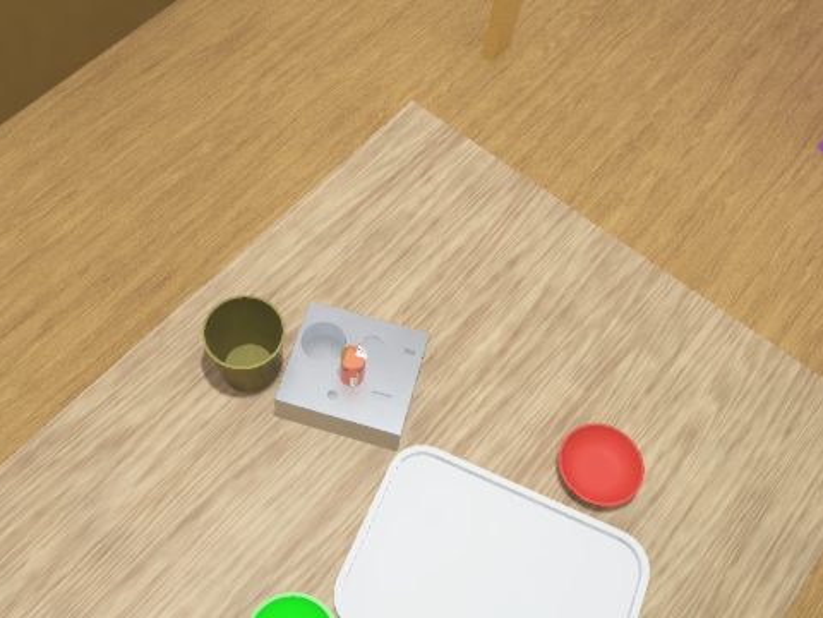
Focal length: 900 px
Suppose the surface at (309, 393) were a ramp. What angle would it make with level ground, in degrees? 0
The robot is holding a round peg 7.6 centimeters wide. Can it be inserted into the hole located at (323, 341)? no
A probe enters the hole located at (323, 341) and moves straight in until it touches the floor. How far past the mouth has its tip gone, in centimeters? 3.2
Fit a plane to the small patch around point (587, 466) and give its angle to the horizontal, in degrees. 0
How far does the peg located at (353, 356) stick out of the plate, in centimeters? 4.7
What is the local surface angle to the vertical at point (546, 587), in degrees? 90
